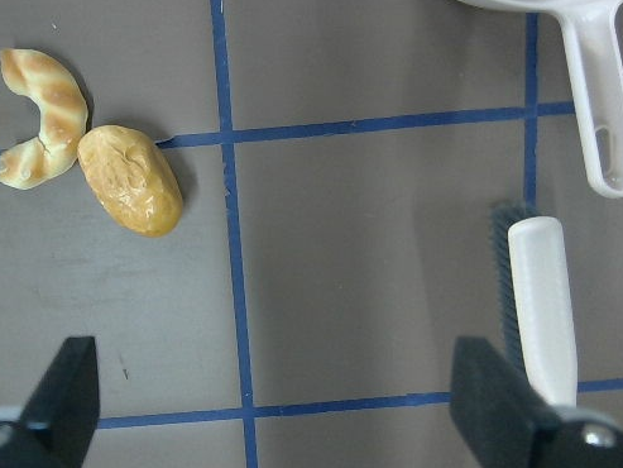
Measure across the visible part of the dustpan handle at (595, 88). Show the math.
Physical size ≈ 14.2 cm
Opposite edges: (587, 9), (607, 196)
Size in pixels = sqrt((607 - 587)^2 + (196 - 9)^2) = 188 px
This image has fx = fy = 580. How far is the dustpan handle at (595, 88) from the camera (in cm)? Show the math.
Depth = focal length * physical size / size in pixels = 580 * 14.2 / 188 = 43.8 cm
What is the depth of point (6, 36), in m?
0.460
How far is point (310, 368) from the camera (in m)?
0.483
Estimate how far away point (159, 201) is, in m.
0.428
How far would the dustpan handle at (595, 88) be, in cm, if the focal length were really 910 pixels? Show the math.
Depth = focal length * physical size / size in pixels = 910 * 14.2 / 188 = 68.7 cm
